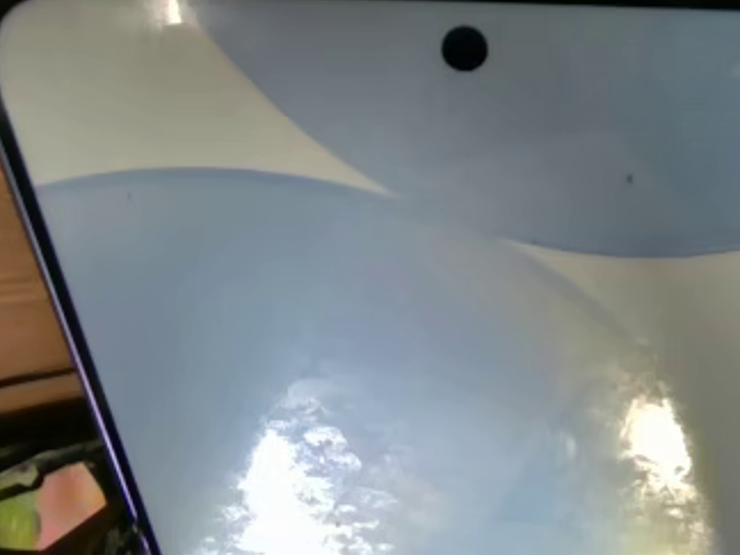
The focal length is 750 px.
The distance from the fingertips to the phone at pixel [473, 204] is 5 cm.
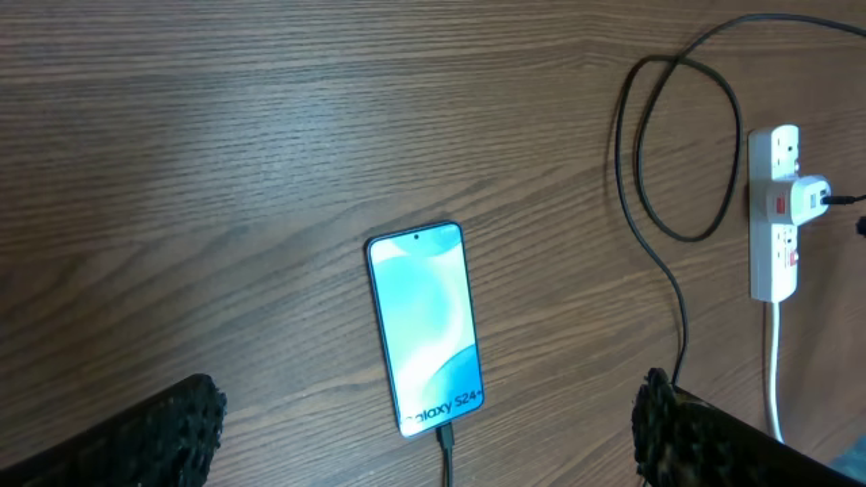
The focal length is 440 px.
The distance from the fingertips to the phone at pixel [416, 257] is 22 cm.
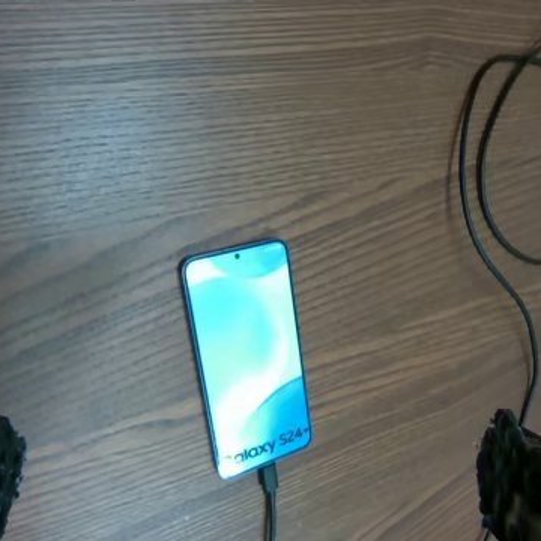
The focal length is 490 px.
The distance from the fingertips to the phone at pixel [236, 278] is 22 cm.
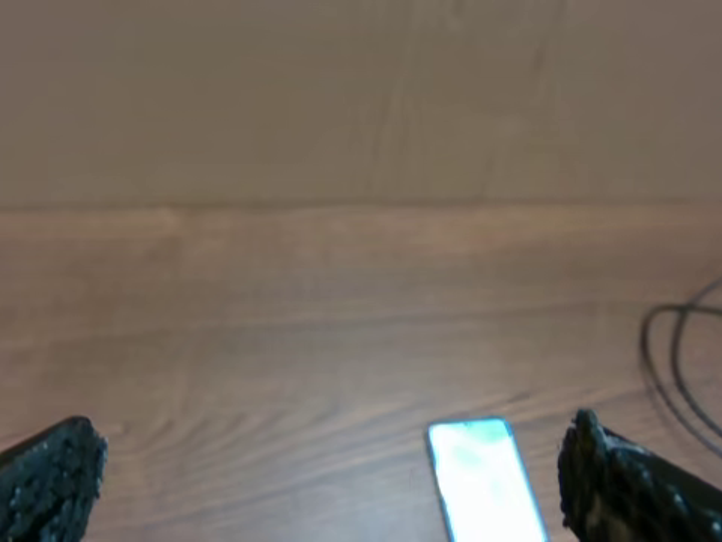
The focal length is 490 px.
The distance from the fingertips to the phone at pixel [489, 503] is 36 cm.
